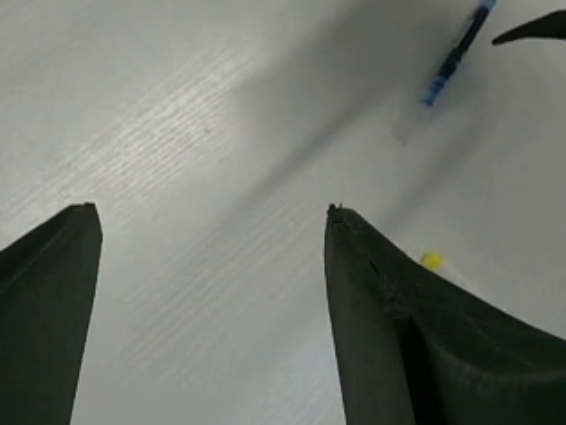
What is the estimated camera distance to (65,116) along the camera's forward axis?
371 mm

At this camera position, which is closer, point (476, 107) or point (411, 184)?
point (411, 184)

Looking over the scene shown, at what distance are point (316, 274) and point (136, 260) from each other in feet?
0.360

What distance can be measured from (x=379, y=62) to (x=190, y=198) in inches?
6.47

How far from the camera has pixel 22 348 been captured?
0.102 m

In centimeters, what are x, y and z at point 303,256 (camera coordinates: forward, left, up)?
(42.6, -1.2, -2.5)

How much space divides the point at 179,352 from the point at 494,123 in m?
0.275

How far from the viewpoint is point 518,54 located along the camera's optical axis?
0.525 metres

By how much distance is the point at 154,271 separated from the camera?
38.4 centimetres

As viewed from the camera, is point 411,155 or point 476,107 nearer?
point 411,155

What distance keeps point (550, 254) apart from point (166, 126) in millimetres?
290

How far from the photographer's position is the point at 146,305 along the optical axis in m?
0.380

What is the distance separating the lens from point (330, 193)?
439mm

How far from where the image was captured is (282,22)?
43.8cm

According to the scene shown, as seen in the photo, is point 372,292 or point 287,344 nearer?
point 372,292

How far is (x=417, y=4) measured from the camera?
1.603ft

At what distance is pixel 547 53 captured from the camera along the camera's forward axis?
0.539m

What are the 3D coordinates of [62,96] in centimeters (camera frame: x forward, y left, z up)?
(37.1, 11.9, 6.3)

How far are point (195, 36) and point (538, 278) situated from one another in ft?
0.943

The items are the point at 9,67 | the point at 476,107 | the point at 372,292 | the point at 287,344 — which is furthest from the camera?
the point at 476,107

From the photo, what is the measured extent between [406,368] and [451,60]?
1.433 ft

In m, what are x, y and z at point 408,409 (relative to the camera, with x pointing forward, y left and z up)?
(0.084, -0.014, -0.022)

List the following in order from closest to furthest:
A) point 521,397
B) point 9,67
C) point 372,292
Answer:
point 521,397
point 372,292
point 9,67
